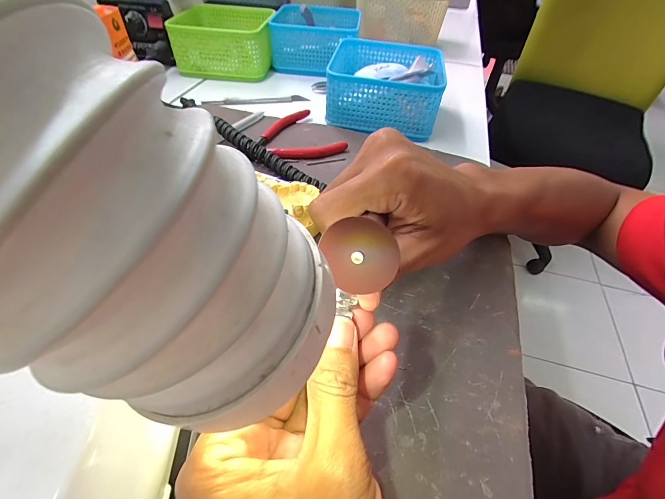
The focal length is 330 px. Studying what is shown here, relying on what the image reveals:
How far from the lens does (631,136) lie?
1017 mm

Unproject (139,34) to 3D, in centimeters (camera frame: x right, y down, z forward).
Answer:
(-27.4, -30.5, 46.8)

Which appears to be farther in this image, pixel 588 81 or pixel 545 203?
pixel 588 81

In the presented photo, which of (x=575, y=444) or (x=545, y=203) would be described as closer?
(x=545, y=203)

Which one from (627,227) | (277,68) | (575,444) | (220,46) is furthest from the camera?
(277,68)

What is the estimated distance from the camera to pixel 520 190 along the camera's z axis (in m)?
0.24

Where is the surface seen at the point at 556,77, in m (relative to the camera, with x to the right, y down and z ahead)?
(0.825, -0.632, 1.212)

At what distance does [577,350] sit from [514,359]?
1066 millimetres

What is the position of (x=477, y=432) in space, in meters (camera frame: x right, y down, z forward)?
(0.078, 0.098, 0.176)

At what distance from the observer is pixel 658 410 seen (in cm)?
93.3

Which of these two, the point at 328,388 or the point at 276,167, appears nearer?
the point at 328,388

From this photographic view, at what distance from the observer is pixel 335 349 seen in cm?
13.1

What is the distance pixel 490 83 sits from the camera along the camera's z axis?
2022 millimetres

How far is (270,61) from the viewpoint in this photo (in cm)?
48.0

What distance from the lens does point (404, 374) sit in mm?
195

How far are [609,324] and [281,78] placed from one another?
45.81 inches

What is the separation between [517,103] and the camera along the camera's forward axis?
46.90 inches

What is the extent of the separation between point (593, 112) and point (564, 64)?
0.20m

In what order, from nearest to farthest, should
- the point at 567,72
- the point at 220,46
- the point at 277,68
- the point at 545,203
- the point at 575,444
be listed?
the point at 545,203 < the point at 575,444 < the point at 220,46 < the point at 277,68 < the point at 567,72

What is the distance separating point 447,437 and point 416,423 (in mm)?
17

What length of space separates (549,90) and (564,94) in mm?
53

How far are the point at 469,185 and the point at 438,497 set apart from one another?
0.553 feet

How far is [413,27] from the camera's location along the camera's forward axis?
589 millimetres
